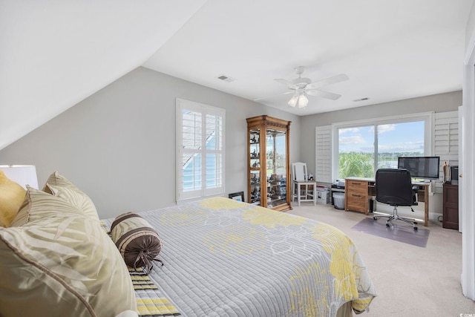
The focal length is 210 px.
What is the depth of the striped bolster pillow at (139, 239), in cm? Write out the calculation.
Edges: (117, 216), (149, 273)
Actual size ≈ 33.7 cm
Apparent size = √((149 − 117)² + (273 − 216)²) = 65 px
Depth = focal length × actual size / apparent size = 210 × 33.7 / 65 = 108.9 cm
